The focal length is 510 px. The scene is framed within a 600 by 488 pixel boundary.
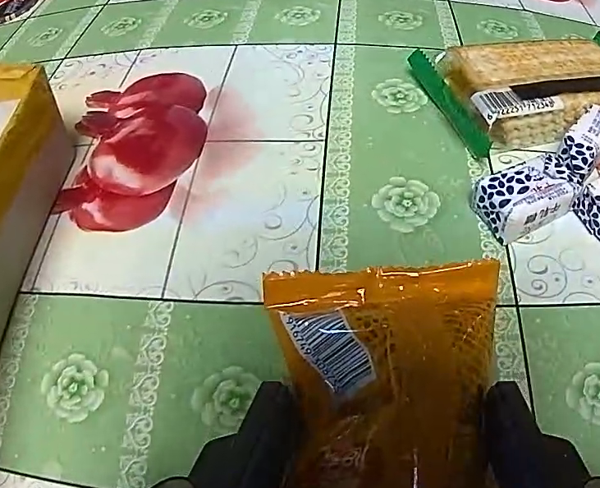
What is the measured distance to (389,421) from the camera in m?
0.111

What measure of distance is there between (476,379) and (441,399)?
0.011 meters

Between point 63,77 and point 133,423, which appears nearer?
point 133,423

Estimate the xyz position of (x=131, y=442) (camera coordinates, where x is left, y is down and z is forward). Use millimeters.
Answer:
(46, 51, 123)

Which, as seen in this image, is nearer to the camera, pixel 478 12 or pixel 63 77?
pixel 63 77

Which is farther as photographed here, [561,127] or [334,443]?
[561,127]

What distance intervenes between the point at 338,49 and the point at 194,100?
0.229ft

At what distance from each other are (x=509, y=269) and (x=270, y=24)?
168 mm

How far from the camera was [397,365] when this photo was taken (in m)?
0.120

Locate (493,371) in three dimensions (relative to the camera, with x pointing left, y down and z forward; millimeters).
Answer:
(-52, 35, 128)

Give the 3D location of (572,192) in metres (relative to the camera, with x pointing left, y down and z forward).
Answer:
(-0.089, -0.018, 0.149)

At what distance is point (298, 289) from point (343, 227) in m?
0.036

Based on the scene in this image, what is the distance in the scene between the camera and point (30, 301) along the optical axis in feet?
0.491

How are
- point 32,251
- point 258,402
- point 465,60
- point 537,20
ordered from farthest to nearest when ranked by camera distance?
1. point 537,20
2. point 465,60
3. point 32,251
4. point 258,402

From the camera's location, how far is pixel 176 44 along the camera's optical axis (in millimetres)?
230

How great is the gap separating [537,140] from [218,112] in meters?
0.124

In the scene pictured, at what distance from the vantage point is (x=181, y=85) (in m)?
0.209

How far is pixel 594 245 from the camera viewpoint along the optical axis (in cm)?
15.1

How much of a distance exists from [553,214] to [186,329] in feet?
0.404

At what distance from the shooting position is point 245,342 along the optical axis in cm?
13.8

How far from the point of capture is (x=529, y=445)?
8.4cm

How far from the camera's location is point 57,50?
240 mm

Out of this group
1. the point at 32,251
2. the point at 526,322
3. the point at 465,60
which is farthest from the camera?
the point at 465,60
